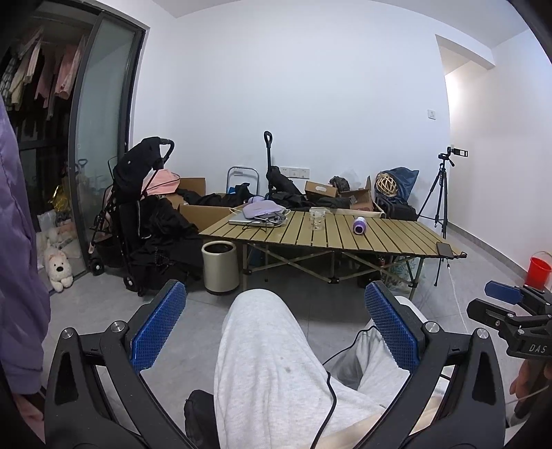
**Question:** Check which of the lilac cloth at pixel x=260, y=208 and the slatted bench at pixel x=397, y=238 is farther from the camera.
**Answer:** the lilac cloth

**Question:** Tell me the distance between the camera and the purple bottle at pixel x=359, y=226. (in cm)
**Answer:** about 88.0 cm

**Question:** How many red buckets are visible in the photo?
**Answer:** One red bucket

**Question:** Need to know if the spot at pixel x=444, y=249 is further from the camera than the surface at x=326, y=192. Reply YES or NO.
**Answer:** NO

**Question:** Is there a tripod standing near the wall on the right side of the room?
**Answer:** Yes, a black tripod stands there.

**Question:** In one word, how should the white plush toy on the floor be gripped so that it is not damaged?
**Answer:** Gently

